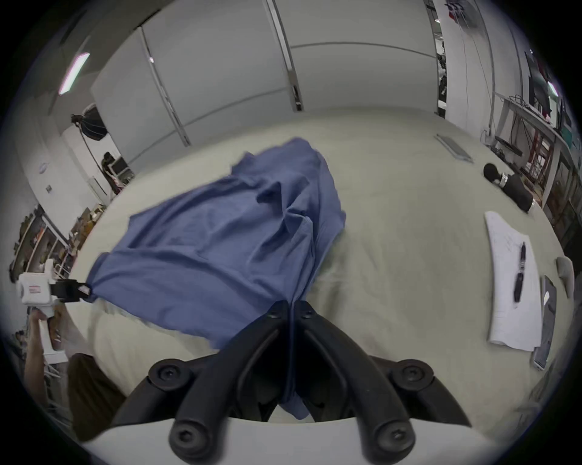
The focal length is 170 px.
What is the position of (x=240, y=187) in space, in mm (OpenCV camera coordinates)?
(-93, -83, 303)

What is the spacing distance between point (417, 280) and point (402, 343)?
6.9 cm

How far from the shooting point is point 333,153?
34.6 cm

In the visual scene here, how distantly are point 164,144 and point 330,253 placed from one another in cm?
182.8

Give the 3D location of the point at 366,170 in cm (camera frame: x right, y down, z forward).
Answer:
(13.7, -11.4, 28.2)

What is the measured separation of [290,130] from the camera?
1.715 ft

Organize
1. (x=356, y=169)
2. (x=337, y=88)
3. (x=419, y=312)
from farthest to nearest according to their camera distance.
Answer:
(x=337, y=88), (x=356, y=169), (x=419, y=312)

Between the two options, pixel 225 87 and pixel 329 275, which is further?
pixel 225 87

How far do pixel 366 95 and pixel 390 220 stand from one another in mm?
1294

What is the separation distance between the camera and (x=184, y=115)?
103.9 cm

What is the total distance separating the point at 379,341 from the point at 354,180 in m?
0.24

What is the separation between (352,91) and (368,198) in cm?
122.4

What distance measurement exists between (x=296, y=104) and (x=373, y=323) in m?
1.37

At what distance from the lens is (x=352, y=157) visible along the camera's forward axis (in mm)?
319

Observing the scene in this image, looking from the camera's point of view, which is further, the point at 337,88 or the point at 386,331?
the point at 337,88

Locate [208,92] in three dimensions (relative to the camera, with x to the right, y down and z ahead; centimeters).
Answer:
(-62.9, -107.0, 92.9)

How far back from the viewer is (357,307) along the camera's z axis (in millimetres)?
152

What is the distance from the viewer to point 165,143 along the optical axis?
3.972 ft

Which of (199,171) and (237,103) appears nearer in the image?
(199,171)

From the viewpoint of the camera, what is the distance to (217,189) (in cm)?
31.6

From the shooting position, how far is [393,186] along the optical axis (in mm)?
244

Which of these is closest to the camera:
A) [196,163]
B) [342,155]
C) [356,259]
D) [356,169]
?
[356,259]

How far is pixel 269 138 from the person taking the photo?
49.9cm
